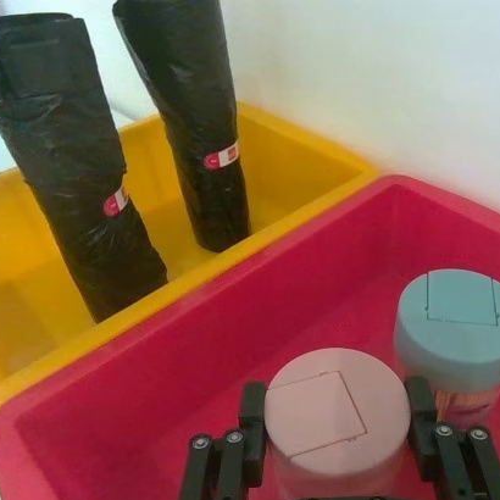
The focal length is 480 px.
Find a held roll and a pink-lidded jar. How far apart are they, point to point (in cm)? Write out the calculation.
Held roll: pixel (65, 146), depth ≈ 20.4 cm
Pink-lidded jar: pixel (335, 421), depth ≈ 15.5 cm
Gap in the image plane ≈ 15.4 cm
Depth gap = 20.4 - 15.5 = 4.9 cm
Distance = √(gap in the image plane² + depth gap²) = √(15.4² + 4.9²) = 16.2 cm
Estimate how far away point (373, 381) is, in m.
0.164
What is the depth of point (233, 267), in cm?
22.9
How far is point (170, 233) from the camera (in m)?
0.355
